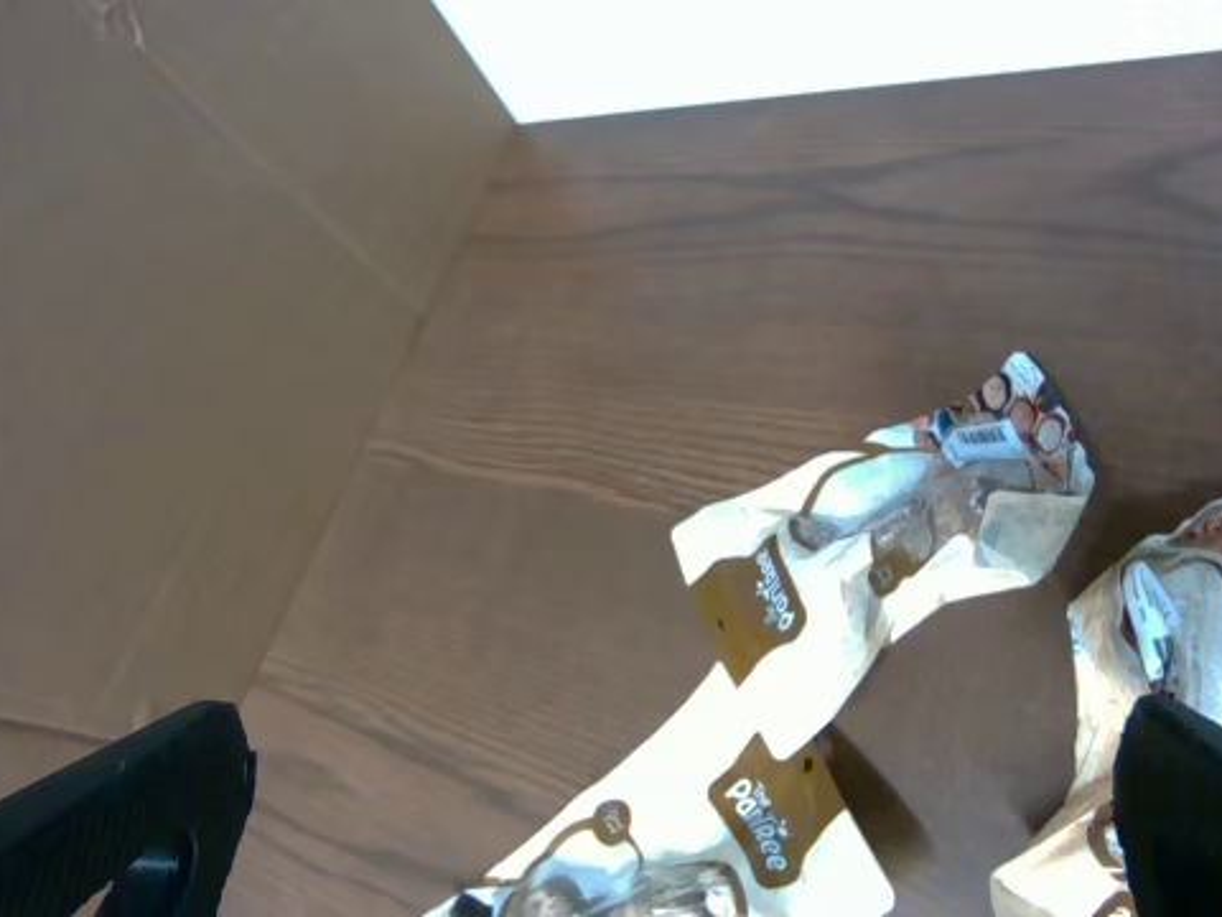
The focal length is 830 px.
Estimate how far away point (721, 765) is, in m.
0.435
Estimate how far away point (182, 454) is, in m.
0.552
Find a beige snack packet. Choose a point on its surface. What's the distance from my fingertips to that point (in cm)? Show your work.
Where the fingertips would meet: pixel (631, 753), depth ≈ 9.5 cm
Beige snack packet: pixel (915, 523), depth ≈ 41.5 cm
Ahead = object depth − fingertip depth = 41.5 − 9.5 = 32.0 cm
Right of the fingertips ≈ 13.9 cm
Down from the fingertips ≈ -0.2 cm
Distance = √(ahead² + right² + down²) = √(32.0² + 13.9² + (-0.2)²) = 34.9 cm
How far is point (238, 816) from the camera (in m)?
0.096
